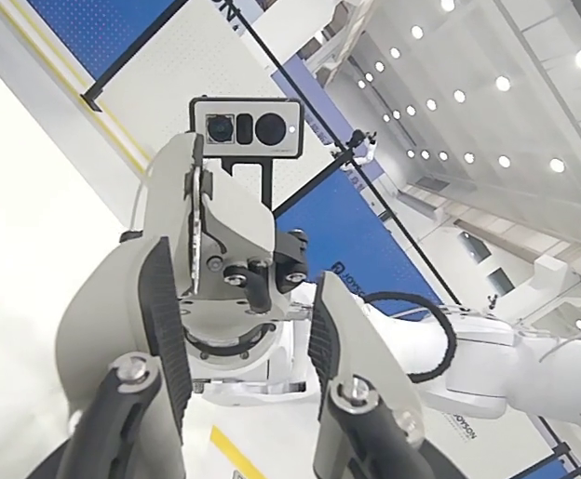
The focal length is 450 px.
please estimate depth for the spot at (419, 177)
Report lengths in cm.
856 cm
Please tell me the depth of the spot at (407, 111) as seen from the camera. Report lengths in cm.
840 cm
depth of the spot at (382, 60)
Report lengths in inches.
324 in
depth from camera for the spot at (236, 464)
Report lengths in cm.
180 cm
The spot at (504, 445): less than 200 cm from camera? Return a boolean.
false
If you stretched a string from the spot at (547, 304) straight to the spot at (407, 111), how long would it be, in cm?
403 cm
